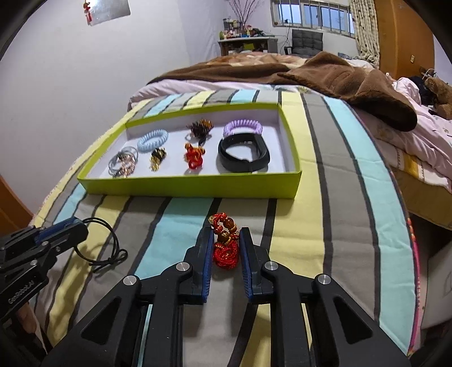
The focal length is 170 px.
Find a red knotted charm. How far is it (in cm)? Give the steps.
Position in the image: (225, 243)
Edge pixels: (222, 212), (228, 269)
Apparent span = √((228 − 222)² + (269 − 212)²) = 57 px
Real span ≈ 4.3 cm
Distance = focal length × real span / apparent span = 170 × 4.3 / 57 = 12.8 cm
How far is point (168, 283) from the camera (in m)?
0.065
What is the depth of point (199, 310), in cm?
10.1
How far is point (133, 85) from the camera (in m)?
1.134
